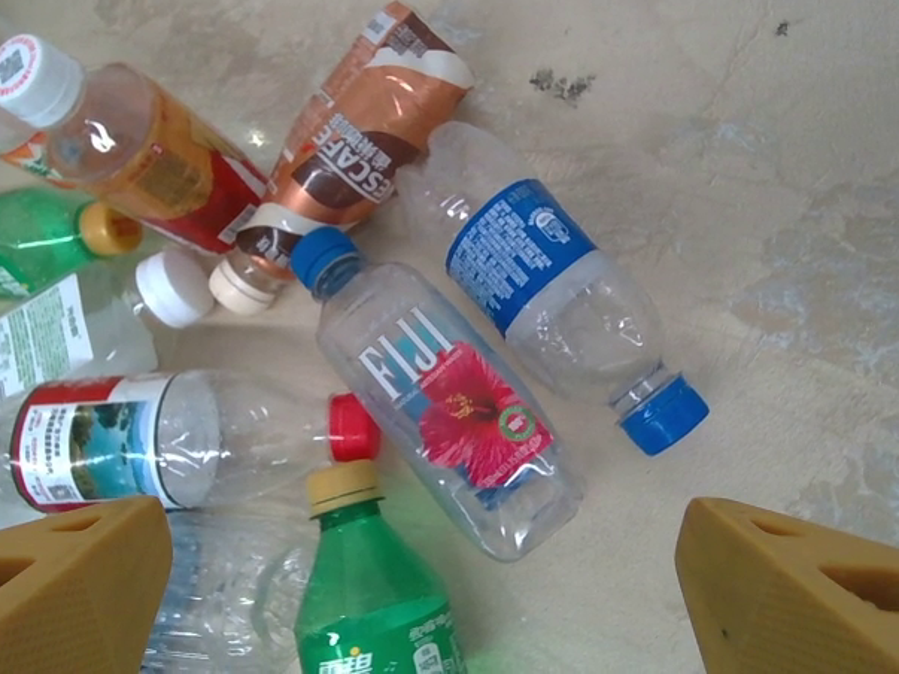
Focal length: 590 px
Working leftmost-first in the camera view, which should be grasped before the other, the blue-capped bottle near <462, 419> or the green soda bottle near <12, 242>?
the green soda bottle

If someone pokes the left side of the blue-capped bottle near <462, 419> from the camera's perspective, does it slide closer or farther with respect to the green soda bottle near <12, 242>?
farther

